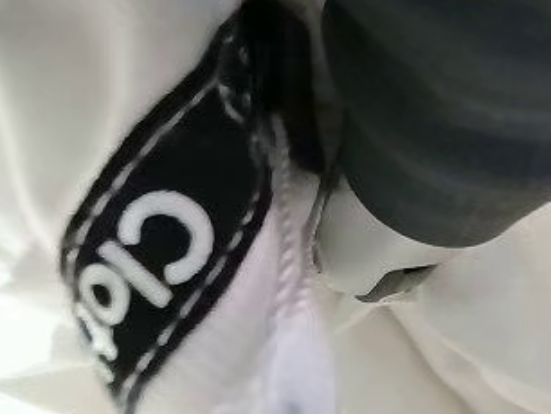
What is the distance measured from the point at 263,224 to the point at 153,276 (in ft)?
0.046

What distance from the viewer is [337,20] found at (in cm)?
6.6

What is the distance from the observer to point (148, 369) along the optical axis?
6.6 cm

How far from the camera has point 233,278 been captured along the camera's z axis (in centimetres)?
6.6

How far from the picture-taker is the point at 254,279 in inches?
2.67

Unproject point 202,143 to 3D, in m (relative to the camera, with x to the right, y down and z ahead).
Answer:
(-0.008, -0.007, 0.060)

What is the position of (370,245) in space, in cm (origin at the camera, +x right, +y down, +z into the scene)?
(1.4, 0.6, 8.5)

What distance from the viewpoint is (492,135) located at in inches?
2.55

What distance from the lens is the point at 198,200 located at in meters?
0.061

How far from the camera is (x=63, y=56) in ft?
0.199

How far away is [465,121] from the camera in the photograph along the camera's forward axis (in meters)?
0.064

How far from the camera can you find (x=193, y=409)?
6.7 cm

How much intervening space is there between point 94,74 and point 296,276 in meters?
0.036

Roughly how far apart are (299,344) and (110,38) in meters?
0.045

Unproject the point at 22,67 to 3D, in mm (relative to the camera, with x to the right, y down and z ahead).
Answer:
(-28, -15, 61)
